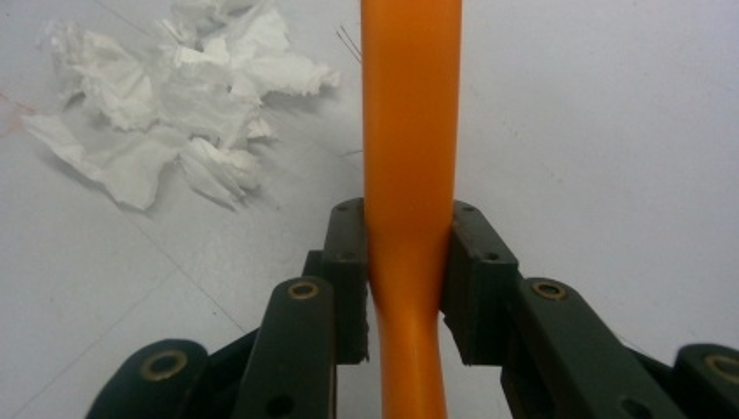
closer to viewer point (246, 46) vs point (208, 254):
Point (208, 254)
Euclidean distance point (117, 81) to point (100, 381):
16.8 centimeters
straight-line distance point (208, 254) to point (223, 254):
0.7 centimeters
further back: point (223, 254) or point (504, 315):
Point (223, 254)
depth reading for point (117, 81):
22.2 centimeters
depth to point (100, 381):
14.5 centimeters
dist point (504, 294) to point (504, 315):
0.4 centimeters
